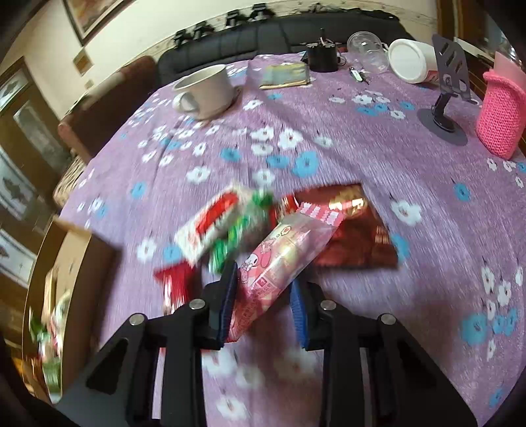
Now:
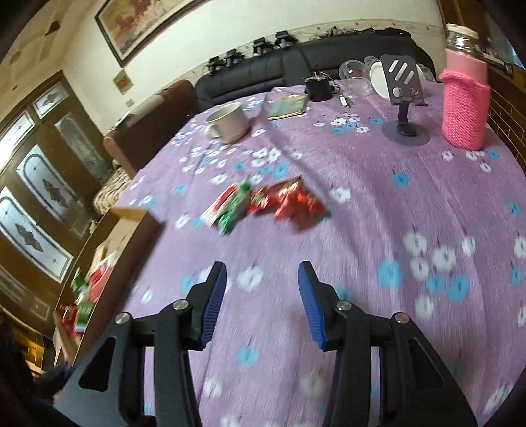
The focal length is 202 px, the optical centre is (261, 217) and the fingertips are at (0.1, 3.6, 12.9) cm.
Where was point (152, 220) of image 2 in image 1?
[103, 243]
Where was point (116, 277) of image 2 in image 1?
[75, 335]
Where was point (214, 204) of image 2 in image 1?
[196, 221]
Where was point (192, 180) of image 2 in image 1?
[156, 175]
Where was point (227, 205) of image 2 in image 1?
[225, 228]
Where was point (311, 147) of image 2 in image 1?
[342, 131]
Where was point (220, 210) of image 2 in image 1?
[212, 235]
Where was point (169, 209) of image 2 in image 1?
[126, 224]
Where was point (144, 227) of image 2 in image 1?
[94, 254]
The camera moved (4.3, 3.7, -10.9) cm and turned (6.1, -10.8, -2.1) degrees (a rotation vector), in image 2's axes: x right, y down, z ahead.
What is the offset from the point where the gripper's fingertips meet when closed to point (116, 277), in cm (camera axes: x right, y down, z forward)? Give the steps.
In image 1: (75, 335)
Lens distortion: too large to triangulate
Depth by eye ≈ 22.5 cm
Right of the camera ≈ -20.7 cm
Down from the camera ≈ 8.6 cm
From the fingertips = (right, down, depth) − fingertips = (-20.7, 8.6, 22.5) − (0.1, 3.6, 12.9) = (-20.8, 5.0, 9.6) cm
Would closing now pinch that exact spot? no
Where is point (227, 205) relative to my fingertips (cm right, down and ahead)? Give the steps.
In image 1: (225, 228)
Lens distortion: small
Corrected for the turn = (225, 228) rotated by (-6.1, 10.8, 2.1) degrees = (263, 249)
Disparity in y = 249 − 205 = 44 px
Pixels from centre = 249 − 217 = 32 px
Depth = (focal length × move down − pixels from centre × move ahead) / disparity = (202 × 3.7 − 32 × (-10.9)) / 44 = (747.4 − (-348.8)) / 44 = 1096.2 / 44 = 24.9 cm
Right of the camera = (x − centre x) × depth / focal length = (227 − 261) × 24.9 / 202 = -4.2 cm
Down from the camera = (y − centre y) × depth / focal length = (205 − 217) × 24.9 / 202 = -1.5 cm
From the fingertips = (right, down, depth) − fingertips = (-4.2, -1.5, 24.9) − (0.1, 3.6, 12.9) = (-4.3, -5.1, 12.0) cm
Would closing now pinch that exact spot? no
